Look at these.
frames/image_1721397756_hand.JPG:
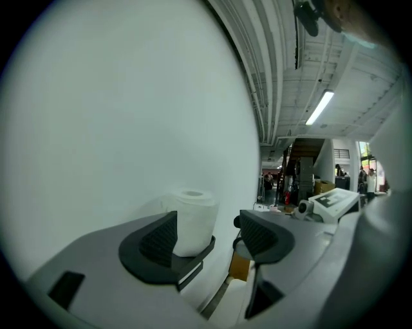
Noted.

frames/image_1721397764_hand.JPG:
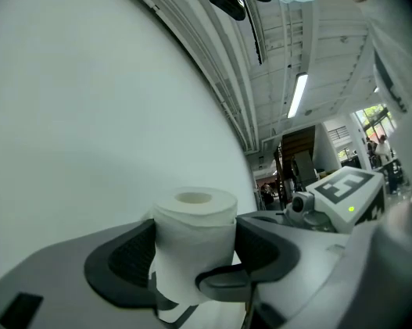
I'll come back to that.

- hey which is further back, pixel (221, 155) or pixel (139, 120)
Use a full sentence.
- Ranking pixel (221, 155) and pixel (139, 120) by depth, the farther comes out as pixel (221, 155).
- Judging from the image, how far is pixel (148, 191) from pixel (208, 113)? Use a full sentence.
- Measured point to point, pixel (148, 191) and pixel (208, 113) are 938 mm apart.
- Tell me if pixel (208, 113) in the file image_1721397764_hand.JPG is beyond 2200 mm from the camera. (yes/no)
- No.
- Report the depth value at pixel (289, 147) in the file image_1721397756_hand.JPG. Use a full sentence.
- The distance from the camera to pixel (289, 147) in the file image_1721397756_hand.JPG is 3438 mm.
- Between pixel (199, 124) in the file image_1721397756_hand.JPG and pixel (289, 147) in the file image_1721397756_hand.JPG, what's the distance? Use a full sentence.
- Pixel (199, 124) in the file image_1721397756_hand.JPG and pixel (289, 147) in the file image_1721397756_hand.JPG are 4808 mm apart.
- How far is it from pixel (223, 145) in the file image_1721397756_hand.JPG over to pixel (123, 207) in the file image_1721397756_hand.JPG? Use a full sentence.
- The distance of pixel (223, 145) in the file image_1721397756_hand.JPG from pixel (123, 207) in the file image_1721397756_hand.JPG is about 446 mm.
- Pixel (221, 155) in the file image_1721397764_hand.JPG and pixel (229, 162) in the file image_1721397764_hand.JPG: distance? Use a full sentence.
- Pixel (221, 155) in the file image_1721397764_hand.JPG and pixel (229, 162) in the file image_1721397764_hand.JPG sit about 262 mm from each other.
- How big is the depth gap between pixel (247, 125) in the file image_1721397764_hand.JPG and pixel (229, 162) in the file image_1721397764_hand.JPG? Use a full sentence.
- Measured from the camera, pixel (247, 125) in the file image_1721397764_hand.JPG sits behind pixel (229, 162) in the file image_1721397764_hand.JPG by 1009 mm.
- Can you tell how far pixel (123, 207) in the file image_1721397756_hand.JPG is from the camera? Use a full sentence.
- Pixel (123, 207) in the file image_1721397756_hand.JPG has a depth from the camera of 126 mm.
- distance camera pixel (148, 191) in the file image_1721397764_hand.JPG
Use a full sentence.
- The camera sees pixel (148, 191) in the file image_1721397764_hand.JPG at a depth of 259 mm.
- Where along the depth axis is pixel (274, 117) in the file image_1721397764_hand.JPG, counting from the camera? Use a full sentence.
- The range from the camera to pixel (274, 117) in the file image_1721397764_hand.JPG is 2726 mm.
